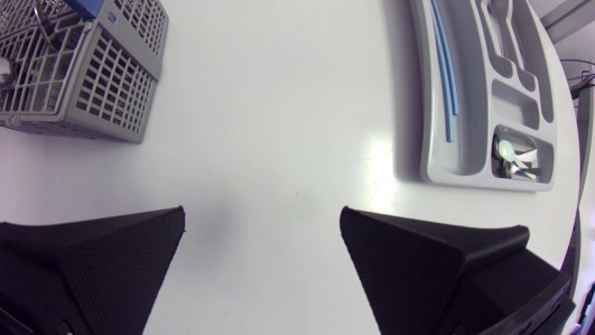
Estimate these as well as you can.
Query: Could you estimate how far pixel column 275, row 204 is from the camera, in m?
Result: 0.221
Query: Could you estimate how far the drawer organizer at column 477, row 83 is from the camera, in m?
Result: 0.223
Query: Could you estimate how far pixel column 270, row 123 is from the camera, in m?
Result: 0.225
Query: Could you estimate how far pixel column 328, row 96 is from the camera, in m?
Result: 0.232
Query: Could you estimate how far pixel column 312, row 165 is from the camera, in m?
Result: 0.227
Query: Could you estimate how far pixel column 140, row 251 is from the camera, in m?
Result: 0.063
